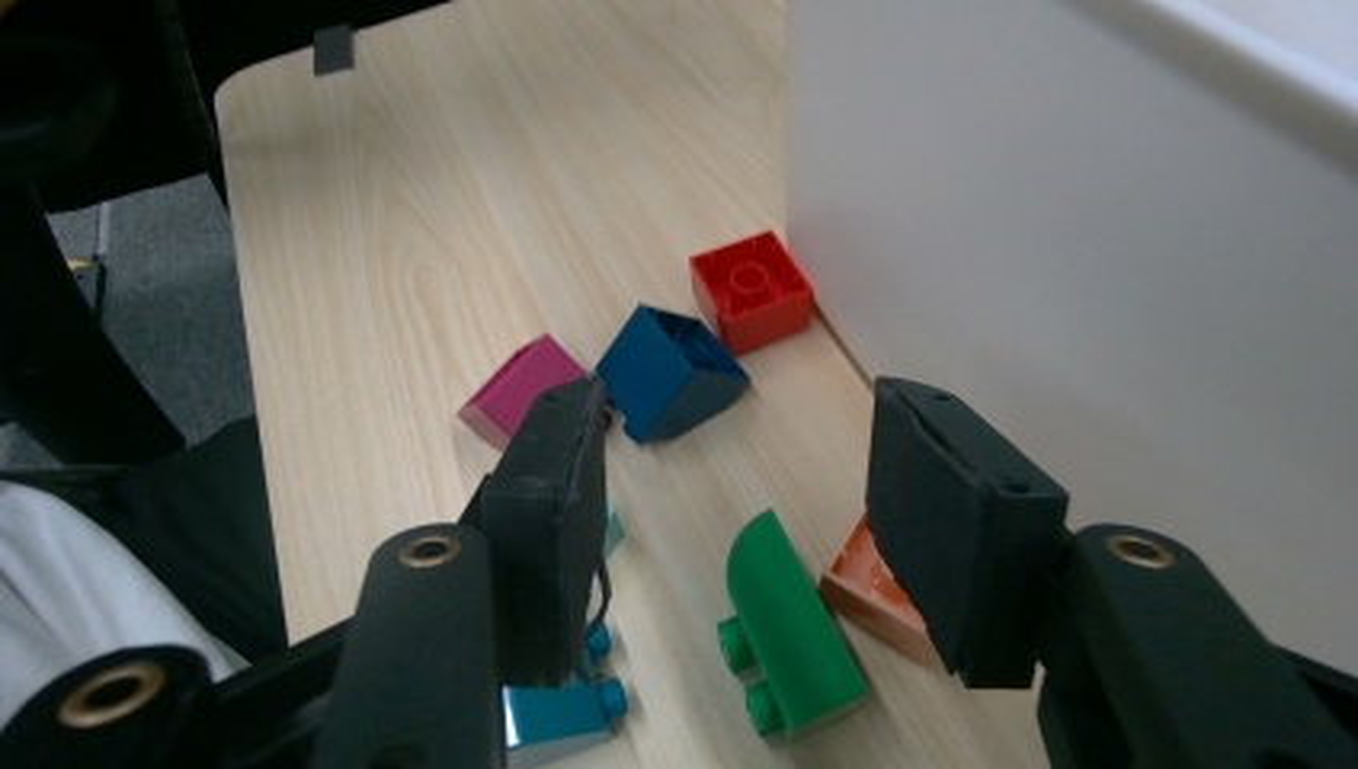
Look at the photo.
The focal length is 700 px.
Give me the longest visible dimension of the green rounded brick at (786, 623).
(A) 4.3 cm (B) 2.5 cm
(A) 4.3 cm
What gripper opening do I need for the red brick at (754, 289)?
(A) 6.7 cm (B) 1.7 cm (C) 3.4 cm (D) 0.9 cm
(C) 3.4 cm
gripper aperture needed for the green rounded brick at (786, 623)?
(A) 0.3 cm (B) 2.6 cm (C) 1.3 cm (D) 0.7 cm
(B) 2.6 cm
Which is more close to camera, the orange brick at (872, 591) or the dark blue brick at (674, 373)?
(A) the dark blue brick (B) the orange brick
(B) the orange brick
